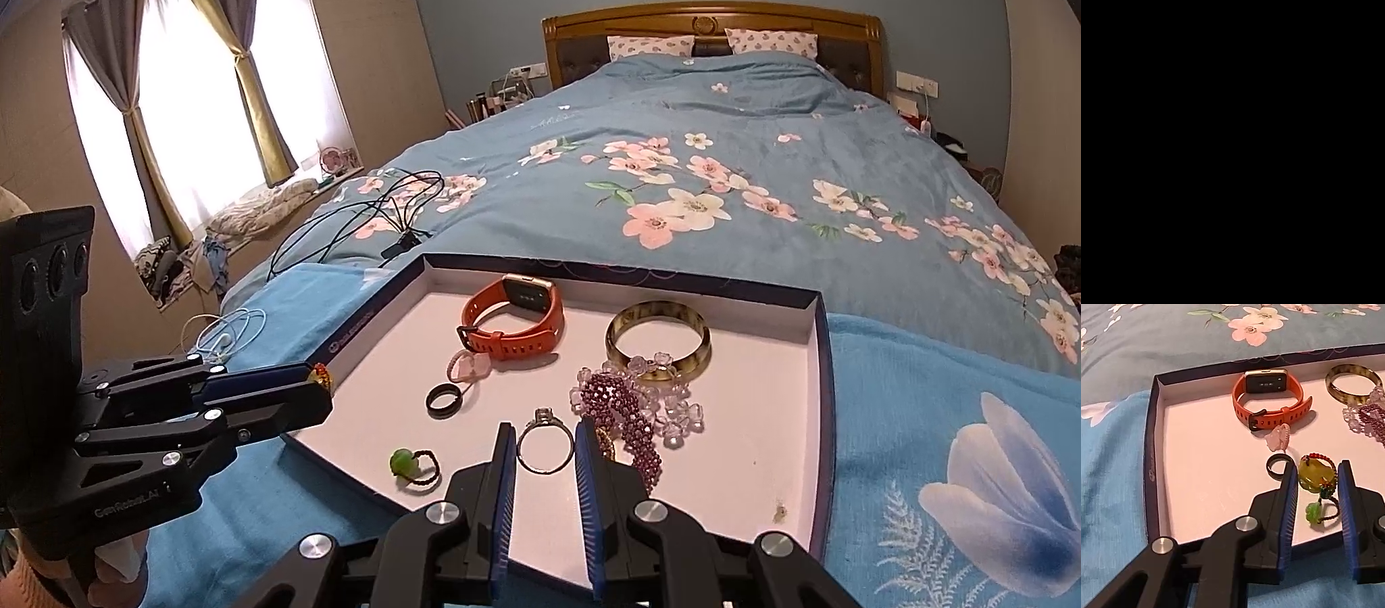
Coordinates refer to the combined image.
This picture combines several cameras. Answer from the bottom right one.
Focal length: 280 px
The range from the camera to point (x=1181, y=441) is 243 millimeters.
Measured from the camera, the closer of the orange watch seen at (x=1267, y=397) and point (x=1273, y=449) is point (x=1273, y=449).
Of point (x=1158, y=551) and point (x=1088, y=479), the one sitting further away is point (x=1088, y=479).
The pink charm seen at (x=1278, y=436) is at a depth of 223 millimeters.
From where the picture was taken, the shallow navy tray seen at (x=1149, y=433) is about 215 millimeters away.
As for point (x=1287, y=556) and point (x=1322, y=319), the farther away is point (x=1322, y=319).
Point (x=1171, y=310) sits 509 millimeters from the camera.
